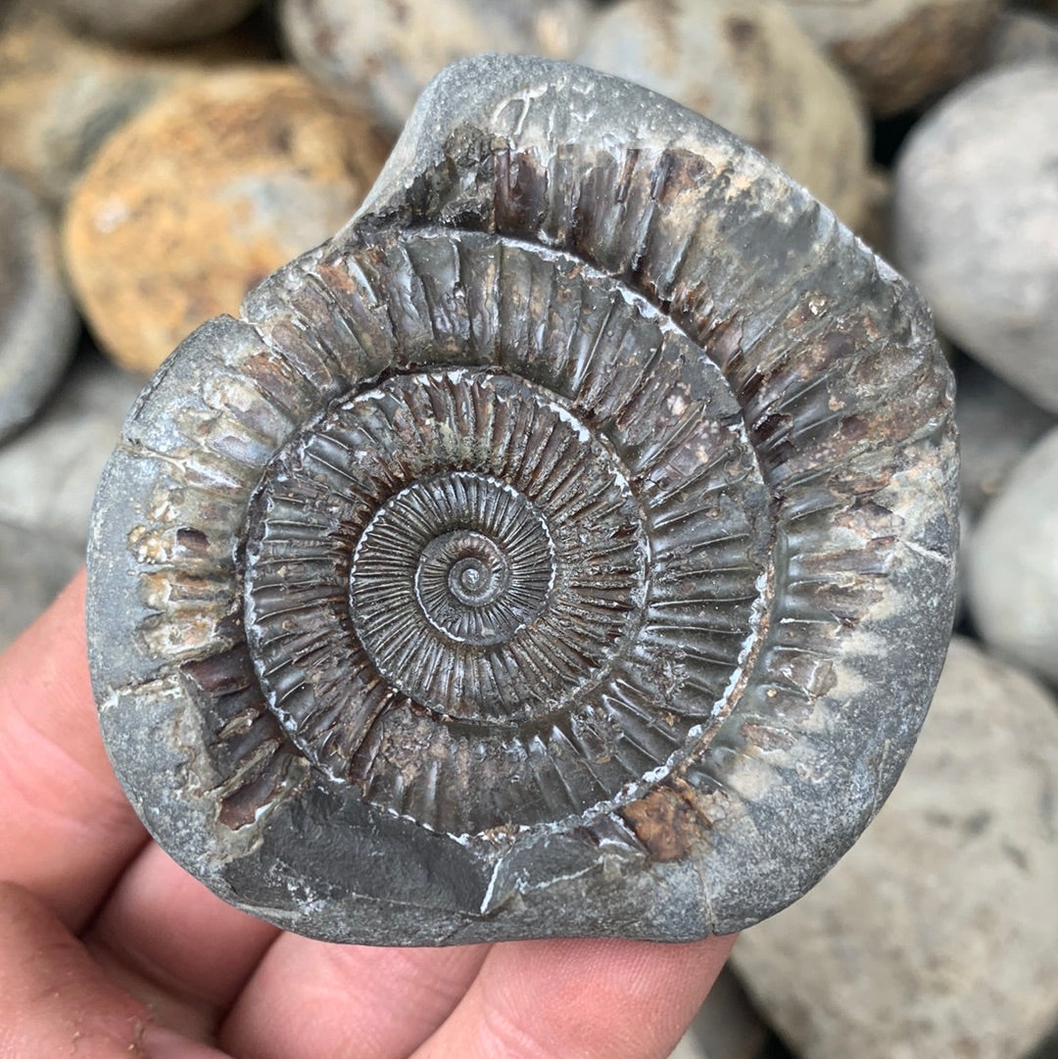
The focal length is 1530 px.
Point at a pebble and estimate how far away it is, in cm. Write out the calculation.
Location: (210, 204)
Endpoints: (82, 305), (340, 105)
Span in the image = √((340 − 82)² + (305 − 105)²) = 326 px
Physical span ≈ 6.5 cm
Distance = focal length × physical span / span in the image = 1530 × 6.5 / 326 = 30.5 cm
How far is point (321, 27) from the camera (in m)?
0.326
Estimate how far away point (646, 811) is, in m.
0.214
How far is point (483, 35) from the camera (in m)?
0.314
